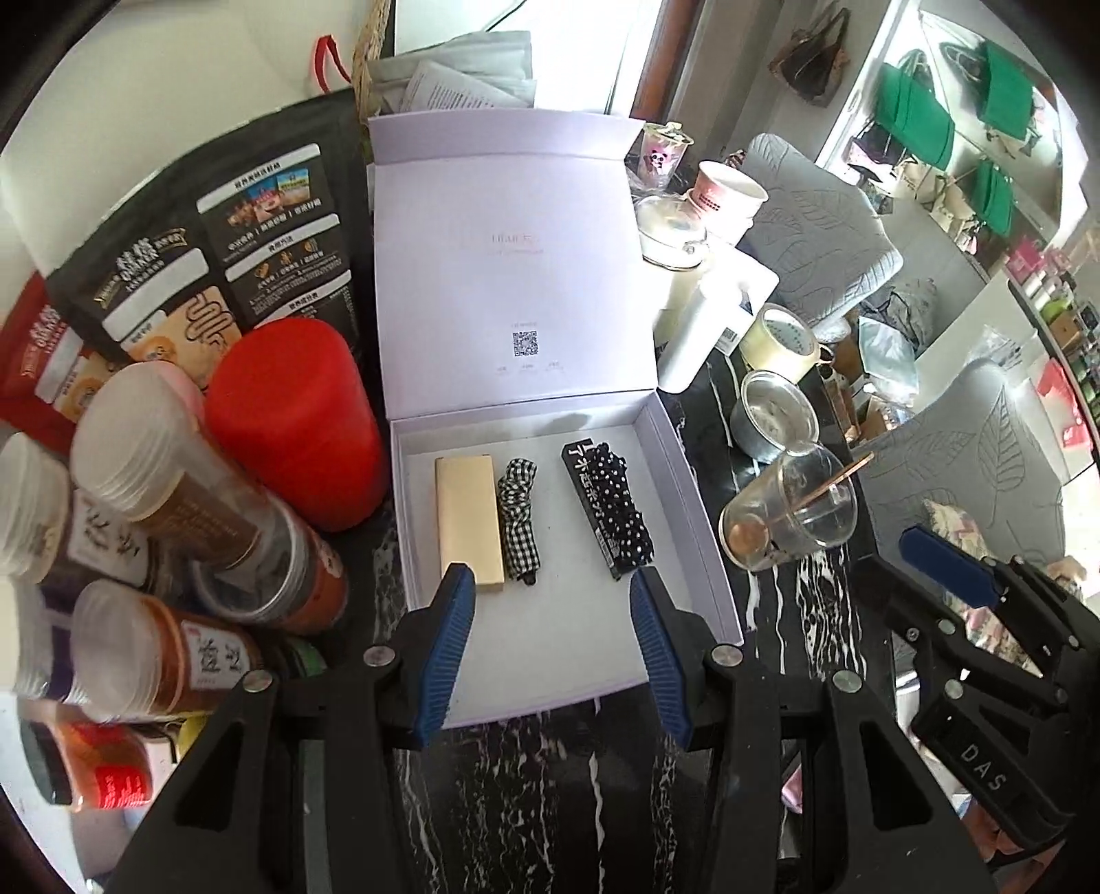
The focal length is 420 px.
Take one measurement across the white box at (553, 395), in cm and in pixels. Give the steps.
Physical span ≈ 22.0 cm
Opposite edges: (391, 428), (655, 375)
Span in pixels = sqrt((655 - 391)^2 + (428 - 375)^2) = 269 px
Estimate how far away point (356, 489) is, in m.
0.280
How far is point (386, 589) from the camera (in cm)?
30.3
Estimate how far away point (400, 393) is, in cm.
30.0
